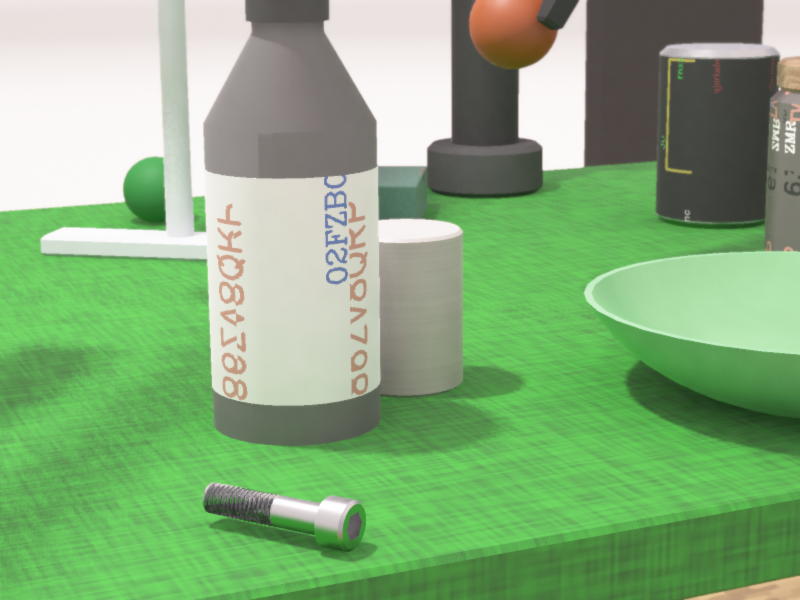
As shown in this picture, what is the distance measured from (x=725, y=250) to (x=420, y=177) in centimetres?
20.8

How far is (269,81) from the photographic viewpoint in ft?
1.791

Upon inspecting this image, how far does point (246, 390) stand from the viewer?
1.852 feet

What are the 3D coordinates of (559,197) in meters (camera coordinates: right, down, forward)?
(0.112, -0.072, 1.104)

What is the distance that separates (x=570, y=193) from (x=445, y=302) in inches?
20.41

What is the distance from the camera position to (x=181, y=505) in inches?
19.91

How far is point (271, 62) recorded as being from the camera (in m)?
0.548

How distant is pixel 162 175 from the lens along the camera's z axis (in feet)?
3.272

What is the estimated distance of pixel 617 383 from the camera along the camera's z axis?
25.20 inches

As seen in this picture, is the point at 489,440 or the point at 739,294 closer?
the point at 489,440

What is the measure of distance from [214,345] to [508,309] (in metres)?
0.230

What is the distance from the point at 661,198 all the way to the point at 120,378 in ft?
1.488

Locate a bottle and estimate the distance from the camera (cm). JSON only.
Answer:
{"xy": [292, 237], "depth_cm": 54.8}

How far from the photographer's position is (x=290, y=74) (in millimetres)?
546

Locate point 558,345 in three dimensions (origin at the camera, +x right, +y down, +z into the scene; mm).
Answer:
(71, 20, 701)

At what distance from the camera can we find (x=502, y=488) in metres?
0.519

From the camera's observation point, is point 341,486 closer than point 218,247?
Yes

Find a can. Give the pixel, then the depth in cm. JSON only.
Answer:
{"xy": [714, 134], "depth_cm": 96.2}
